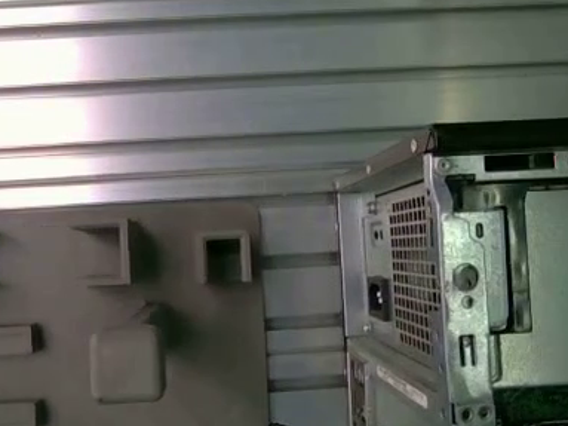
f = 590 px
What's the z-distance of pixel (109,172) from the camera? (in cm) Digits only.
37.4
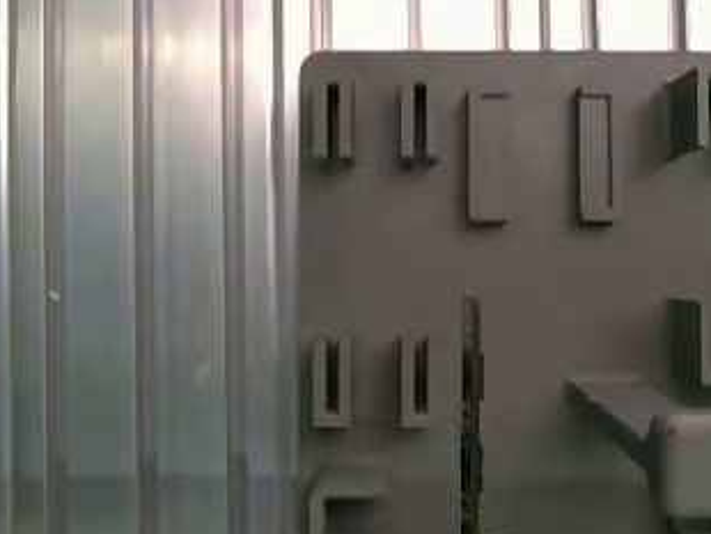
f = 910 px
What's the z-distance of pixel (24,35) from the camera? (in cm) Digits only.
40.4
